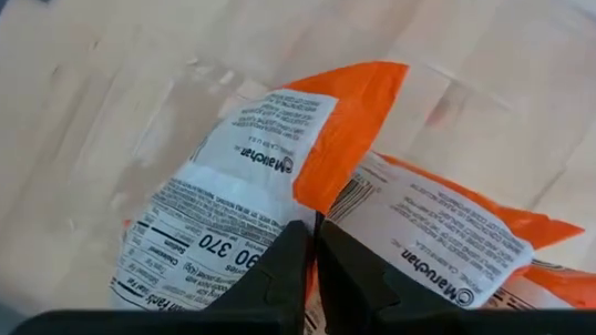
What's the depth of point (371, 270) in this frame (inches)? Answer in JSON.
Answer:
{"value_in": 2.9}
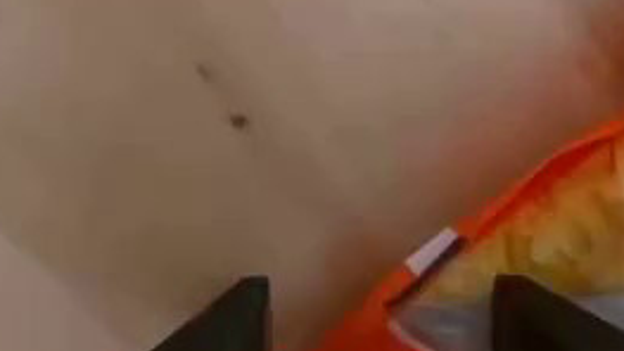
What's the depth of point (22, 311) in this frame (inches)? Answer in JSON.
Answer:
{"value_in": 4.3}
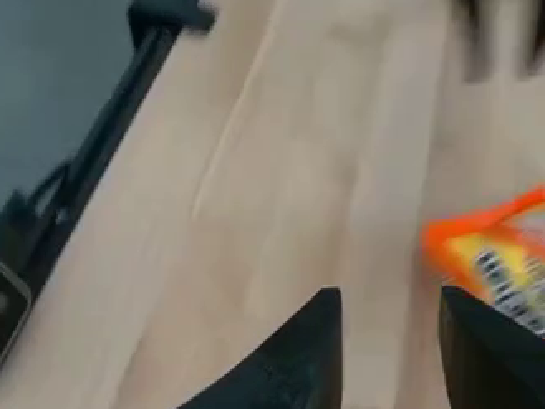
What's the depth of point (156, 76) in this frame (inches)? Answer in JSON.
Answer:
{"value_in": 15.1}
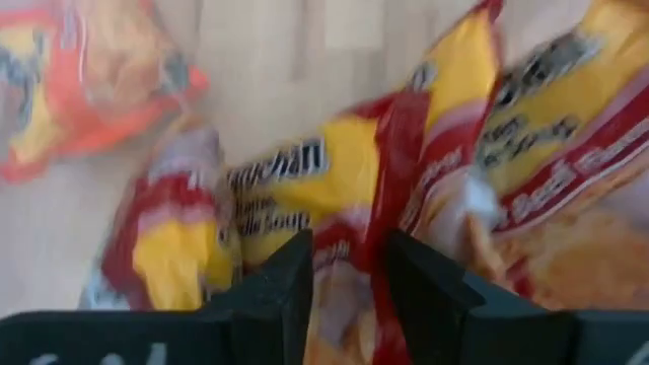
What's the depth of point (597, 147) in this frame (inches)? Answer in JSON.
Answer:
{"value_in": 4.0}
